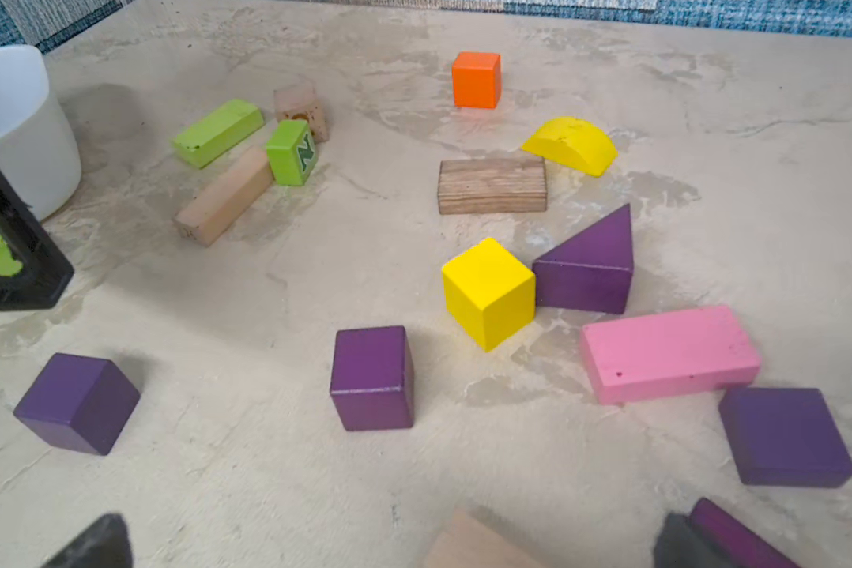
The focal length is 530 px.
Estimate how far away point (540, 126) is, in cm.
35.2
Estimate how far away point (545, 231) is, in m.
0.289
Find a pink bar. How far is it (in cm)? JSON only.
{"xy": [680, 351], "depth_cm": 21.3}
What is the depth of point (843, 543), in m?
0.175
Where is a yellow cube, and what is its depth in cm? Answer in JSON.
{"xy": [490, 283], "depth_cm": 23.1}
